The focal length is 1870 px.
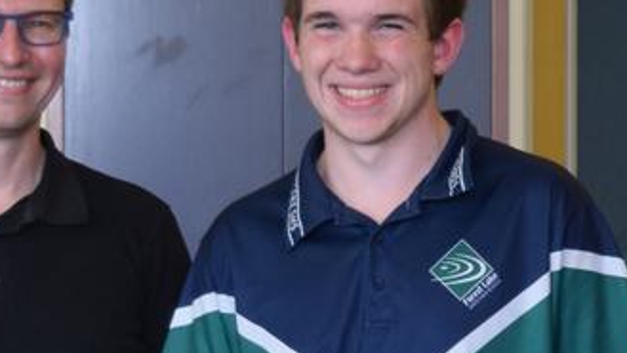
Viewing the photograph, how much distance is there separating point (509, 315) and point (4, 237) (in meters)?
0.79

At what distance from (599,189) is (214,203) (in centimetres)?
104

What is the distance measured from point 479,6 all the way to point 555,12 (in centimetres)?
25

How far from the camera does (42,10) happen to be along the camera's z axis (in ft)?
8.97

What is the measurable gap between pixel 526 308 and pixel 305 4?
483 mm

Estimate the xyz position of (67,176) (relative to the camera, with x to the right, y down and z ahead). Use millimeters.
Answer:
(-364, 0, 2794)

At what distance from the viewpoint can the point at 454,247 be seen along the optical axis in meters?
2.39

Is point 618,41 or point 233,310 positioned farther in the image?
point 618,41

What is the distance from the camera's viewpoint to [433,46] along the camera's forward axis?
241 cm

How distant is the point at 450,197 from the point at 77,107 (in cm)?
210

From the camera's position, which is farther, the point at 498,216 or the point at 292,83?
the point at 292,83

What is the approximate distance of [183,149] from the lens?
4401 mm

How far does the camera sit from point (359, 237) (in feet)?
7.94

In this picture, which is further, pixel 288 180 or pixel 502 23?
pixel 502 23

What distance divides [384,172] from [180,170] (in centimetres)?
200

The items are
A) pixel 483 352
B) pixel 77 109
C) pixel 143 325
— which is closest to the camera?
pixel 483 352

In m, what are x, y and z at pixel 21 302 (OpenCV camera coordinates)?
(-0.41, 0.18, 2.67)

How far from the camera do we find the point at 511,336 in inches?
92.4

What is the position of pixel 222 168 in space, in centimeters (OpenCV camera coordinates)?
(-21, -2, 440)

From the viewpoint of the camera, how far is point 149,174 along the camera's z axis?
4.40 m

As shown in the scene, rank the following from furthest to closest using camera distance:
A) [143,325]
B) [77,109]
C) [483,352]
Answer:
[77,109] → [143,325] → [483,352]

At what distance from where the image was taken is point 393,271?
2.38 metres

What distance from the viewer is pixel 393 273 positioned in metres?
2.38
